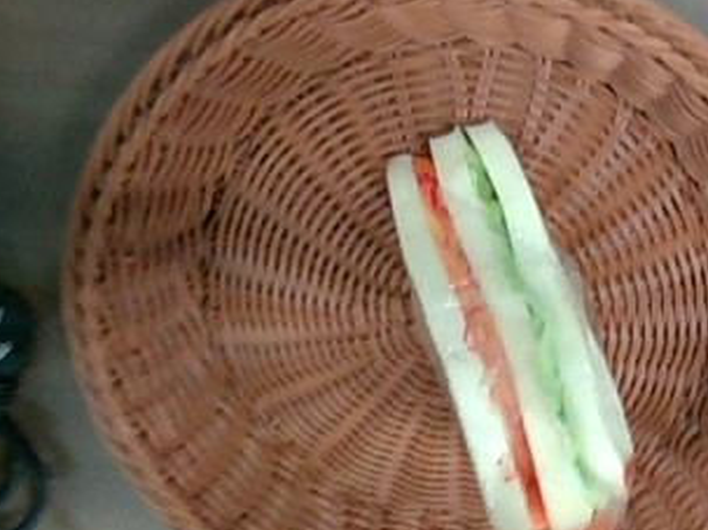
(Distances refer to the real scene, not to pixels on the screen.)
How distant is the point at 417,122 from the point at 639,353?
0.429ft

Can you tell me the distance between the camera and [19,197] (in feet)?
1.36

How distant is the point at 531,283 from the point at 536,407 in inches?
1.68

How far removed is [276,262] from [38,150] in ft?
0.37

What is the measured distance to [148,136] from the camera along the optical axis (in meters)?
0.33

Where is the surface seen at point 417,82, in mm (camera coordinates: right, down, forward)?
(25, -69, 346)

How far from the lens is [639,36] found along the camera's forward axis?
0.28 metres

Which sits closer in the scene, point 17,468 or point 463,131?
point 463,131

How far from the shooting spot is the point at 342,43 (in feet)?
1.10

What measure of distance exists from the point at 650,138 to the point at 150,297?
208 millimetres

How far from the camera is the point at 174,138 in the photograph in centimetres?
34.5

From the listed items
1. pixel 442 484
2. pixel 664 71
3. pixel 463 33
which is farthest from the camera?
pixel 442 484

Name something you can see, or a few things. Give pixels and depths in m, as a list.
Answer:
- basket (206, 365): 0.406 m
- sandwich (505, 351): 0.286 m

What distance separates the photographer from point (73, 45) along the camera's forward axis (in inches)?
15.10

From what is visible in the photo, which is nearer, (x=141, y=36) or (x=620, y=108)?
(x=620, y=108)

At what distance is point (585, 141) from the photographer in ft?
1.11

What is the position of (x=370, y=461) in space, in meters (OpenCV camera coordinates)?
(0.008, 0.088, 0.410)

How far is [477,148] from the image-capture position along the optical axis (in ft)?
1.05
